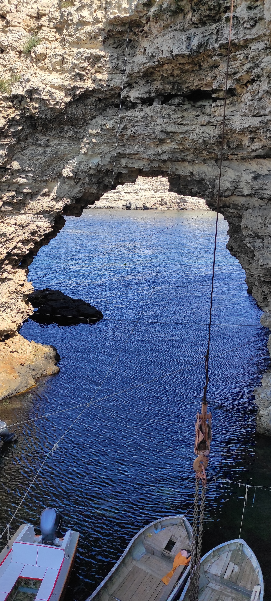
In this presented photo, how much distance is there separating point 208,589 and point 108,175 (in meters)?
20.2

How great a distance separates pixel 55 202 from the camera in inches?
974

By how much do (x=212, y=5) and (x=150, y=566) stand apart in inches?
832

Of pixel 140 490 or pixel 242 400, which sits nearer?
pixel 140 490

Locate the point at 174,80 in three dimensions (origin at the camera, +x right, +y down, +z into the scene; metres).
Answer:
(1.83, -10.44, 19.61)

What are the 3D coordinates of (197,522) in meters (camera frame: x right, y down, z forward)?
(2.36, 8.46, 15.73)

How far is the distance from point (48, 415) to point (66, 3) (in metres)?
20.8

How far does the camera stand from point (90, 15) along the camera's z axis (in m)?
19.8

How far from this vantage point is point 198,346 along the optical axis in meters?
30.5

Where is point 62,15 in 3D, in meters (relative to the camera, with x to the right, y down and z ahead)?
(-3.58, -14.06, 20.38)

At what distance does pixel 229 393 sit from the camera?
24.4 metres

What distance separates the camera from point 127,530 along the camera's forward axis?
604 inches

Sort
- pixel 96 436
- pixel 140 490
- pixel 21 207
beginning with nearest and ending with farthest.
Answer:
pixel 140 490 → pixel 96 436 → pixel 21 207

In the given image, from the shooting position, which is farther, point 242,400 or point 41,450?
point 242,400

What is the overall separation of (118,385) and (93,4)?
20.0 metres

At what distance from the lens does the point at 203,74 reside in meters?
18.5

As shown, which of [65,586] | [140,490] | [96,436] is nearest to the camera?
[65,586]

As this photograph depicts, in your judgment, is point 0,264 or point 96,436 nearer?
point 96,436

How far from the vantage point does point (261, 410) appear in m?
20.5

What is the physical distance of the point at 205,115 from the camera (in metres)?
19.5

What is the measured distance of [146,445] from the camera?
65.4 feet

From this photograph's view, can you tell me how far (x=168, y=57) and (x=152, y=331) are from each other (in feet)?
64.9

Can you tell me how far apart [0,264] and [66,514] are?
49.0 feet
